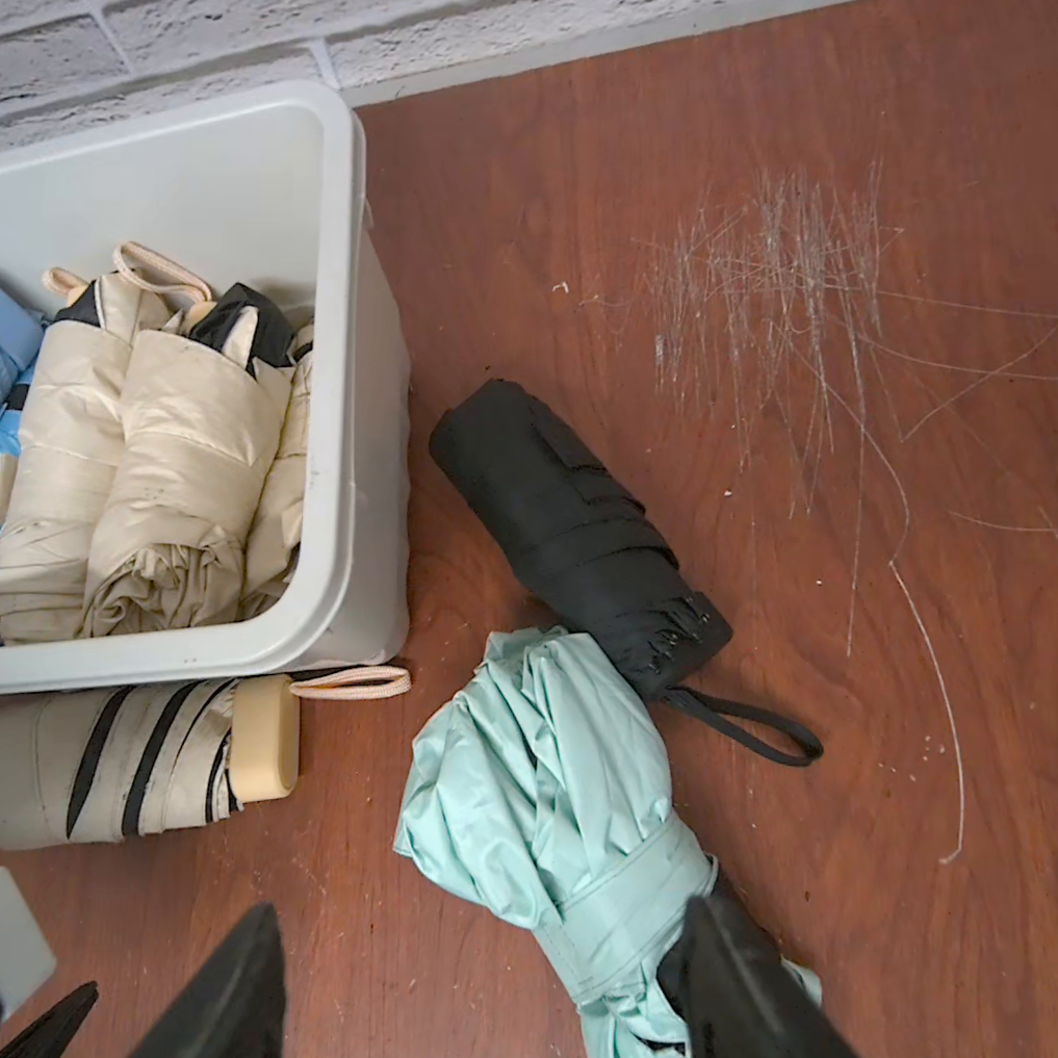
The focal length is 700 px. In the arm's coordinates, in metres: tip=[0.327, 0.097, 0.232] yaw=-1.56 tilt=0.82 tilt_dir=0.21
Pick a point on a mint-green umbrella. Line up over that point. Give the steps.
Mint-green umbrella: pixel (543, 798)
Where the gripper would land: (589, 865)
Error right in the picture ≈ -0.016 m
Error up in the picture ≈ 0.020 m
Picture right, in the arm's axes = (cos(yaw), sin(yaw)) = (cos(-1.56), sin(-1.56)) = (0.011, -1.000)
Picture up, in the arm's axes = (-sin(yaw), cos(yaw)) = (1.000, 0.011)
Move = error right * picture right + error up * picture up = -0.016 * (0.011, -1.000) + 0.020 * (1.000, 0.011) = (0.020, 0.016) m
Goal = tip + move = (0.327, 0.097) + (0.020, 0.016) = (0.347, 0.113) m
Length of the move = sqrt(0.020^2 + 0.016^2) = 0.026 m
Lined up already (within 0.02 m)? 0.026 >= 0.02, so no
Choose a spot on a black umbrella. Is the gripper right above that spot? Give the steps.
Black umbrella: pixel (564, 517)
Where the gripper would land: (589, 865)
Error right in the picture ≈ -0.008 m
Error up in the picture ≈ 0.127 m
Picture right, in the arm's axes = (cos(yaw), sin(yaw)) = (cos(-1.56), sin(-1.56)) = (0.011, -1.000)
Picture up, in the arm's axes = (-sin(yaw), cos(yaw)) = (1.000, 0.011)
Move = error right * picture right + error up * picture up = -0.008 * (0.011, -1.000) + 0.127 * (1.000, 0.011) = (0.127, 0.009) m
Goal = tip + move = (0.327, 0.097) + (0.127, 0.009) = (0.454, 0.106) m
Length of the move = sqrt(0.127^2 + 0.009^2) = 0.127 m
Lined up (within 0.02 m)? 0.127 >= 0.02, so no
